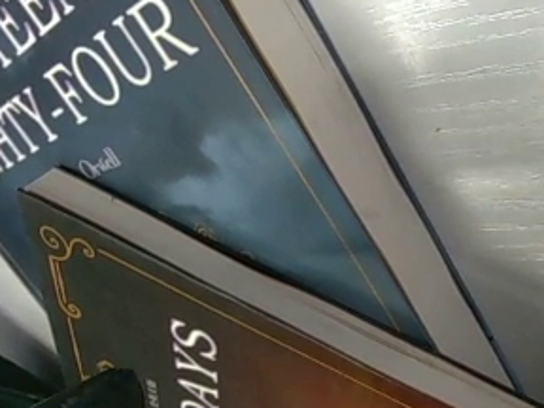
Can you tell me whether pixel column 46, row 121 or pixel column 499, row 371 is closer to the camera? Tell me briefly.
Closer: pixel column 499, row 371
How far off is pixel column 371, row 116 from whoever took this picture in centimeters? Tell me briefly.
Looks like 15.1 cm.
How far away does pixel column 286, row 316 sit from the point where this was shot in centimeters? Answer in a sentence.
Its depth is about 16.1 cm.
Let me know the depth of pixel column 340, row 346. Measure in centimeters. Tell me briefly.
Roughly 15.7 cm from the viewpoint.
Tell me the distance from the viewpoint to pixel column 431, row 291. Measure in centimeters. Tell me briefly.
About 15.5 cm.
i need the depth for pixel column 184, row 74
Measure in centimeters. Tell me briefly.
About 15.2 cm from the camera.
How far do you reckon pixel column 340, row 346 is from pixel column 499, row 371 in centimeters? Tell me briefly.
Just about 3.7 cm.
